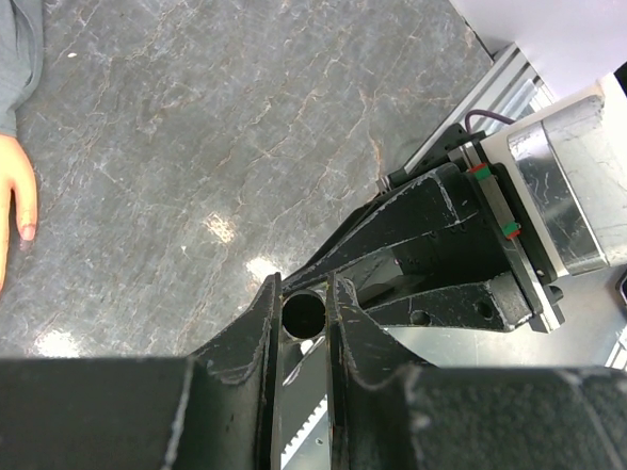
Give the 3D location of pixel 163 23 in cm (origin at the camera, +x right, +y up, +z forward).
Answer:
(-17.2, 24.3, 47.4)

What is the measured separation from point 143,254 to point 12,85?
0.196 m

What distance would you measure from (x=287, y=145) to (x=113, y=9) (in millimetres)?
243

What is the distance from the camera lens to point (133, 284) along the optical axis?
440mm

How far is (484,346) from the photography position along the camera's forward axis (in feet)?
2.019

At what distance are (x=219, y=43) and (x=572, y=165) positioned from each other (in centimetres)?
48.4

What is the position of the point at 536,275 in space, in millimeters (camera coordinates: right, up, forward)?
(86, -16, 160)

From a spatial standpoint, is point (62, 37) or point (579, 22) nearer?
point (62, 37)

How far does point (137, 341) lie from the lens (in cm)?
43.7

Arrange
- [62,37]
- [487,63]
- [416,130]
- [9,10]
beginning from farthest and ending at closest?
[487,63], [416,130], [62,37], [9,10]

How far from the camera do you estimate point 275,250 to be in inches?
19.87

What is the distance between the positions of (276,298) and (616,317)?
0.839 meters

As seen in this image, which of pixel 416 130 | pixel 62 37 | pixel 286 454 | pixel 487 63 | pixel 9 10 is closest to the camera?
pixel 9 10

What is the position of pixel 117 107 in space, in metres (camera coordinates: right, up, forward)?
(-0.212, 0.139, 0.448)

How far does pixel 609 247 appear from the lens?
0.335 feet

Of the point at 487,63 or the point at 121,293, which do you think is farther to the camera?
the point at 487,63

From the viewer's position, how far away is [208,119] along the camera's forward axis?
0.486 metres

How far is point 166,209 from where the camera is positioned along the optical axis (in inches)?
18.08

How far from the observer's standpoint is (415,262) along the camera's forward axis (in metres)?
0.214

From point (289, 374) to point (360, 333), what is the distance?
42.7 cm

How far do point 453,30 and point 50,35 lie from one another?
55.3cm

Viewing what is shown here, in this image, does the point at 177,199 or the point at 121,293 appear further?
the point at 177,199

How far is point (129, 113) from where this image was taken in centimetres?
45.2
